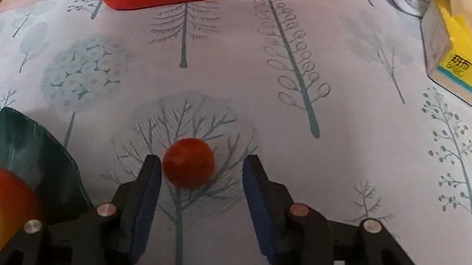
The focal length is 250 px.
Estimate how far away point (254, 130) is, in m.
0.155
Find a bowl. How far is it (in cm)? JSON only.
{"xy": [5, 138], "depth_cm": 13.7}
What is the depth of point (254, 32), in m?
0.207
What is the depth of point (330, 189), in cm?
12.7
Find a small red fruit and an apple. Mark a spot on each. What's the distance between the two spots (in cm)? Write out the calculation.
Small red fruit: pixel (188, 164), depth ≈ 12.2 cm
Apple: pixel (1, 211), depth ≈ 7.9 cm
Gap across the image ≈ 8.6 cm
Depth gap = 12.2 − 7.9 = 4.3 cm
Total distance = √(gap across the image² + depth gap²) = √(8.6² + 4.3²) = 9.6 cm
